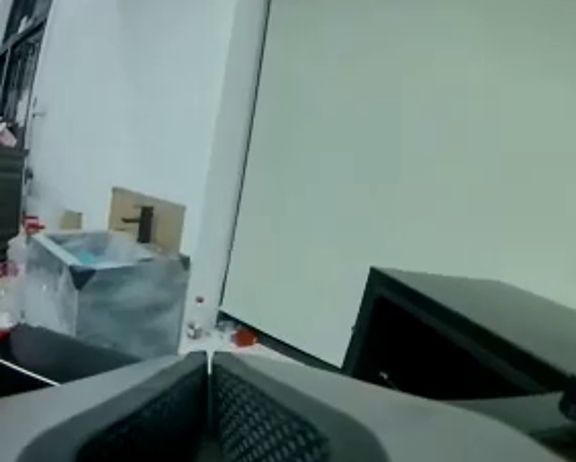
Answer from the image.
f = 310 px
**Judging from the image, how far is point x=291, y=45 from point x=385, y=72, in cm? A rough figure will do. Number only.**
46

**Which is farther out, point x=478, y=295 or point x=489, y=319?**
point x=478, y=295

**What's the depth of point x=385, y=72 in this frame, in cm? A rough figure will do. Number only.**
114

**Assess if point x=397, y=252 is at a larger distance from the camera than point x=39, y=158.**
No.

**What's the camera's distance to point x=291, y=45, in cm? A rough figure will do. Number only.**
129

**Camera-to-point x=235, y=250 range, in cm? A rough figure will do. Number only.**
147

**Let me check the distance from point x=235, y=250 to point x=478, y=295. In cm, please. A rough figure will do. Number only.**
113

